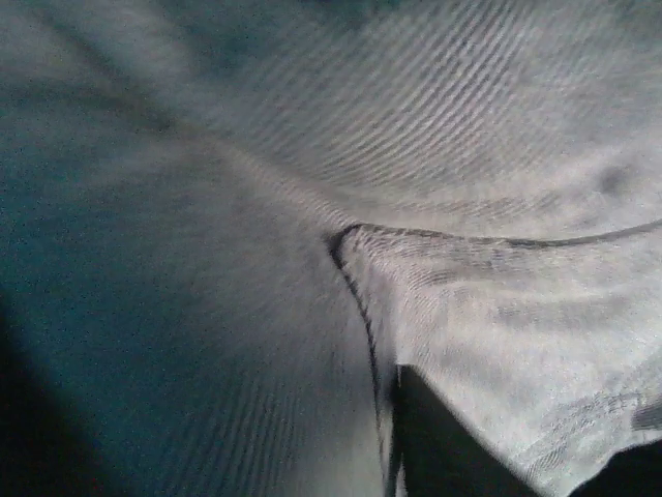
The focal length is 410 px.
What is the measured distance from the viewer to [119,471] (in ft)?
0.184

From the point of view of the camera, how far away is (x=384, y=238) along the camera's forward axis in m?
0.150

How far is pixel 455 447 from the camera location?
0.078 m

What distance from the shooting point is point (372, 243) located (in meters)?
0.149

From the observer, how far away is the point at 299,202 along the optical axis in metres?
0.133

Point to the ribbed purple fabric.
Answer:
(465, 155)

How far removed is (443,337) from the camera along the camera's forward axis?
172 millimetres
